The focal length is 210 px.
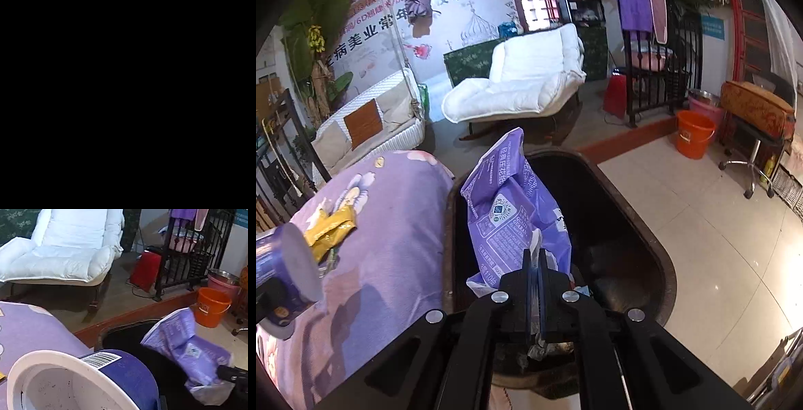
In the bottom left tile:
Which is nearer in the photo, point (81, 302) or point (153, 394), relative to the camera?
point (153, 394)

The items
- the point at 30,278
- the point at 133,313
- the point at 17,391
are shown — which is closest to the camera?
the point at 17,391

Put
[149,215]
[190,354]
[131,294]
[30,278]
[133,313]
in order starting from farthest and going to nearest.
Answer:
[149,215]
[131,294]
[133,313]
[30,278]
[190,354]

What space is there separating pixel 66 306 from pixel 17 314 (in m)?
1.046

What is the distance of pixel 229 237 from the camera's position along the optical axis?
78.63 inches

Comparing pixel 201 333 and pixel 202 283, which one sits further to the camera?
pixel 202 283

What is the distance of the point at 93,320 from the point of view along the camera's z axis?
1268mm

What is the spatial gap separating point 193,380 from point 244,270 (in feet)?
4.900

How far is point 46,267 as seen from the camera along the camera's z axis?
3.666ft

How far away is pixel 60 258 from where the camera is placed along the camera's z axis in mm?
1173

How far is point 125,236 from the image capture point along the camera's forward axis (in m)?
2.773

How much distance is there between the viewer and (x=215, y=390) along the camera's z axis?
0.233 m

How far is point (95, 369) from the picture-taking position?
0.261 feet

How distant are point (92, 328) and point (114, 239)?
2.612 ft

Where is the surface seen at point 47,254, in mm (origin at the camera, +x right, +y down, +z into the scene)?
(-500, -370, 1276)

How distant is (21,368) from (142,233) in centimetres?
298.3

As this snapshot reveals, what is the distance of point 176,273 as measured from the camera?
5.474 feet

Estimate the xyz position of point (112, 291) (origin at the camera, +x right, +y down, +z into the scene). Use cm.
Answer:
(-9.5, -14.1, 167.2)

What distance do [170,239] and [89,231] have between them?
0.697m

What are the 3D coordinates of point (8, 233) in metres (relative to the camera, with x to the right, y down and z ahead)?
(-1.151, -0.803, 1.779)

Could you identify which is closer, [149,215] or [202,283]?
[202,283]

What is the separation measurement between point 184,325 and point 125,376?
0.215 metres

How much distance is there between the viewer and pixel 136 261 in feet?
8.370
